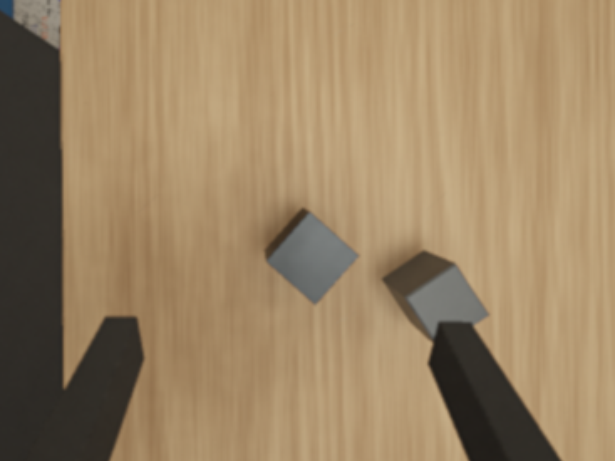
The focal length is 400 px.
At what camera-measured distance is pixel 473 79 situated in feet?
0.79

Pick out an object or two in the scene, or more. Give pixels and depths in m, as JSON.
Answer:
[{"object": "cube", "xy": [309, 255], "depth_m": 0.206}, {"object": "block", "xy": [433, 294], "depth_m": 0.212}]

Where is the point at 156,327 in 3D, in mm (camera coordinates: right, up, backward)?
(-90, -56, -235)

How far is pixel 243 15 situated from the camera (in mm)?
218

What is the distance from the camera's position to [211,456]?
0.25m

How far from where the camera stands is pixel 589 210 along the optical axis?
0.26m

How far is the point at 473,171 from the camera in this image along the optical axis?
0.813 feet

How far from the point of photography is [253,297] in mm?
240

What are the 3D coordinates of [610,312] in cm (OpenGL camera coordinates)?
(17.8, -4.6, -27.0)

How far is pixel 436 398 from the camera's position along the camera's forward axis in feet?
0.86

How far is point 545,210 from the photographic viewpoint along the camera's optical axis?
25.7 cm
